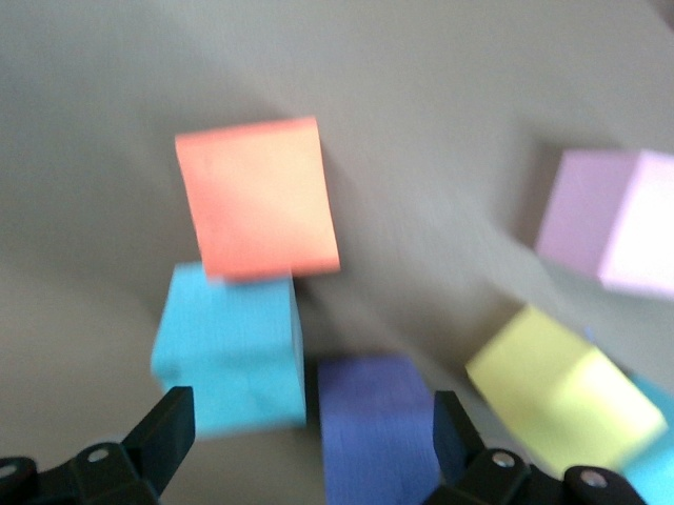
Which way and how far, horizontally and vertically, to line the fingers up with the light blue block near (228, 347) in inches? Correction is 1.5in to the left and 0.8in up.
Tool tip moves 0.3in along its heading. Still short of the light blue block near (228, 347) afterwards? Yep.
